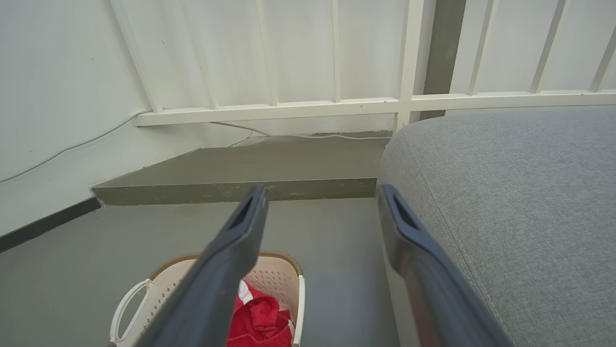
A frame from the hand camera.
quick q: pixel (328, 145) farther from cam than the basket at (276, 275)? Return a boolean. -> true
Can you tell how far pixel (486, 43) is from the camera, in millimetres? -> I'd estimate 726 mm.
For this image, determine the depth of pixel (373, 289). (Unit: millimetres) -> It's 582 mm away.
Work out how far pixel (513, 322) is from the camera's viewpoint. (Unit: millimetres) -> Around 204 mm.
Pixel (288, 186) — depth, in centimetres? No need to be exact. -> 84 cm or so.
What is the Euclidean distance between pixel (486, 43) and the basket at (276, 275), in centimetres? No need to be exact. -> The distance is about 81 cm.
